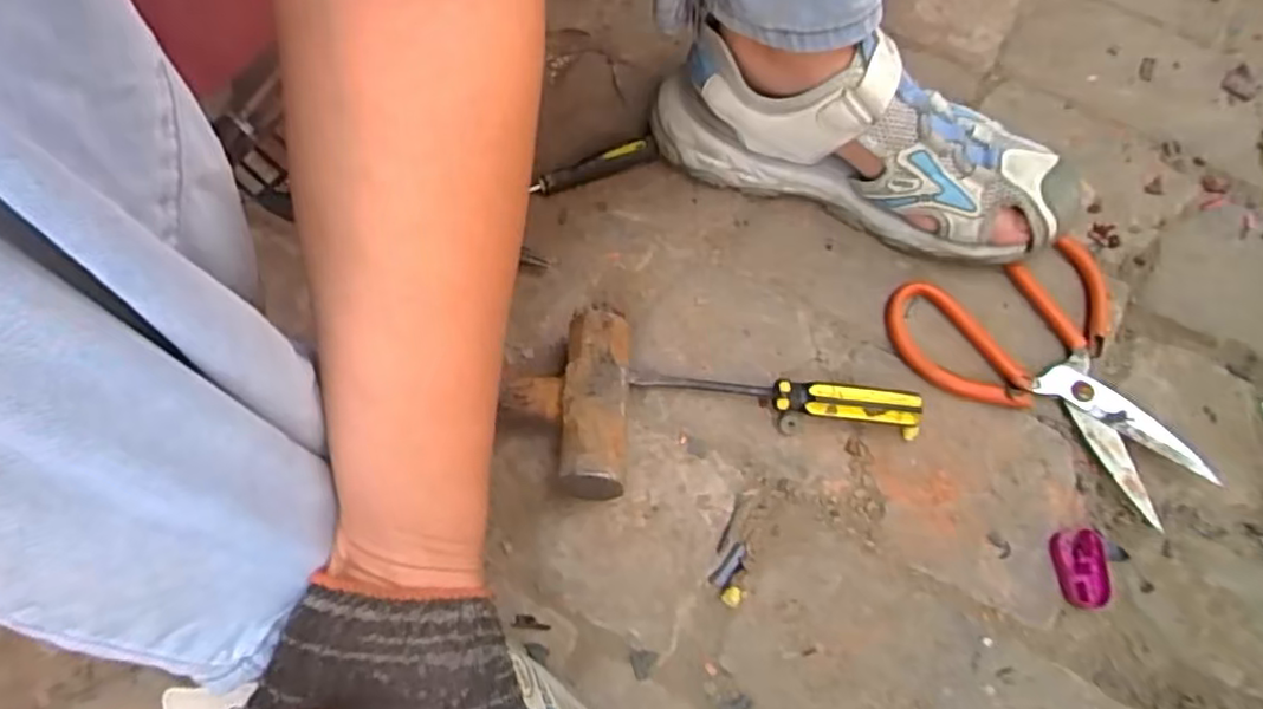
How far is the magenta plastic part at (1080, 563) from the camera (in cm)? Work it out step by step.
Opposite edges: (1082, 527), (1082, 609)
Actual span ~ 4.4 cm
Span in the image = 609 - 527 = 82 px
Focal length ~ 790 px
Distance = focal length * actual span / span in the image = 790 * 4.4 / 82 = 42.4 cm
